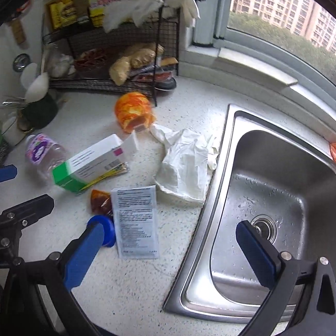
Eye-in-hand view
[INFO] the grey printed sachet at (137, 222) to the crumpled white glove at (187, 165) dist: 10 centimeters
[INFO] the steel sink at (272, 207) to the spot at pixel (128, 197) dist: 43 centimeters
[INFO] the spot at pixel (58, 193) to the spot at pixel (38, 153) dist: 8 centimeters
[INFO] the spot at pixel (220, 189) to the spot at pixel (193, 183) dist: 5 centimeters
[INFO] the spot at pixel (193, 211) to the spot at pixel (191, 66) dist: 34 centimeters
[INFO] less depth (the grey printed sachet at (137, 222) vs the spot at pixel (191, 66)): the grey printed sachet at (137, 222)
